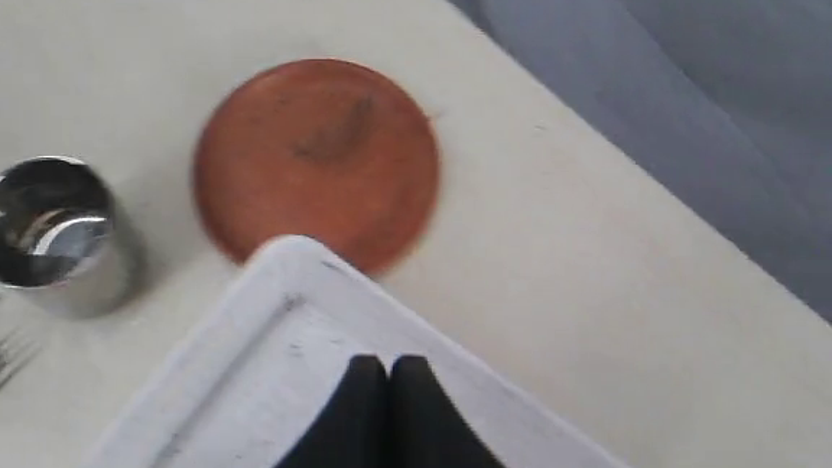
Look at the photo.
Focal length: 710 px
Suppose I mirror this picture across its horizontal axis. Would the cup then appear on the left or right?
Left
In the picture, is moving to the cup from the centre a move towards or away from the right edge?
Away from
